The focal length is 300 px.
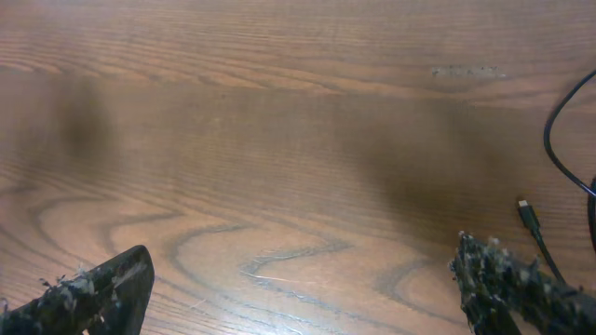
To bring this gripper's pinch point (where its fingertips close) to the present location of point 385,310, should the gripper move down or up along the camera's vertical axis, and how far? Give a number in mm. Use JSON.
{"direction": "down", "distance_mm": 101}

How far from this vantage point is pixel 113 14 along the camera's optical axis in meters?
0.500

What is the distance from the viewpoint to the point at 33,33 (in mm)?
518

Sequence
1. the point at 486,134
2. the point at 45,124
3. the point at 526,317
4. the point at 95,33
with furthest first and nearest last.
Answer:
the point at 95,33 > the point at 45,124 > the point at 486,134 > the point at 526,317

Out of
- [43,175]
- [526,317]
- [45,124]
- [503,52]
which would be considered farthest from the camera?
[45,124]

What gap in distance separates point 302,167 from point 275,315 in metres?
0.158

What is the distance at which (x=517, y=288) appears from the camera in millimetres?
67

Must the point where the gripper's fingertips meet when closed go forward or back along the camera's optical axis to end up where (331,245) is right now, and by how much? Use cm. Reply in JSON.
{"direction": "forward", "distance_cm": 21.8}

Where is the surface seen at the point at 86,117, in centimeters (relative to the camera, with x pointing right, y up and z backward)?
(-30.0, 7.0, -43.0)

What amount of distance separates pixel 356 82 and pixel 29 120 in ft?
1.571

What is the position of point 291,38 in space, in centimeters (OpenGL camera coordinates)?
(-0.4, 17.7, -41.9)

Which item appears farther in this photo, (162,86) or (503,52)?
(162,86)

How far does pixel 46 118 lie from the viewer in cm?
44.2

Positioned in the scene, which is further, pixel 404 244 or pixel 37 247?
pixel 37 247

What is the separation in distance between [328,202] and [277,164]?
0.074 meters

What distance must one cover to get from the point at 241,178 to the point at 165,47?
0.253 meters

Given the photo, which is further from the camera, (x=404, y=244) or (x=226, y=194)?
(x=226, y=194)

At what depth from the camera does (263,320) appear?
298mm

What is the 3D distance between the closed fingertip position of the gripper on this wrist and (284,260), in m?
0.229

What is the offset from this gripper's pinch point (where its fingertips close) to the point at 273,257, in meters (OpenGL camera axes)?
(-0.023, -0.061, -0.223)

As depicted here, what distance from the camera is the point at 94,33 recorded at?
0.490 m

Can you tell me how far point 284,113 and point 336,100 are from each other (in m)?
0.066

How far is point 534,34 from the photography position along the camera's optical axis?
35.9 cm

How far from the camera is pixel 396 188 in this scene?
32.2 cm

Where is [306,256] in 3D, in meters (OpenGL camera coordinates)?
(0.012, -0.093, -0.313)

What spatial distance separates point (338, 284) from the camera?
0.978ft

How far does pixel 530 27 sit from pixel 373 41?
18.5cm
